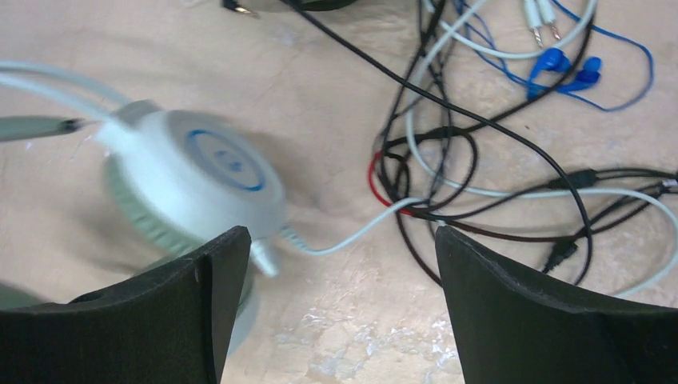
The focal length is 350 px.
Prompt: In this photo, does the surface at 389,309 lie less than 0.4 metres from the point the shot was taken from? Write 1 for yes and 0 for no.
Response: 1

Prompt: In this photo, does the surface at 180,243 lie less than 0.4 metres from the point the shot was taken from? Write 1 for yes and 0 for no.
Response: 1

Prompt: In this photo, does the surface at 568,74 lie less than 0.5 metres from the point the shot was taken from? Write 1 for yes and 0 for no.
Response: 1

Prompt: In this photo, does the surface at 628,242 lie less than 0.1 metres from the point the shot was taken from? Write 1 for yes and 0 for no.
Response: 0

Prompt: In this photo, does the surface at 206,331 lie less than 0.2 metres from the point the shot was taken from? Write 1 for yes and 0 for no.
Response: 1

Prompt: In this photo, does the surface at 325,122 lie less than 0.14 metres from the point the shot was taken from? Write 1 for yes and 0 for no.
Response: 0

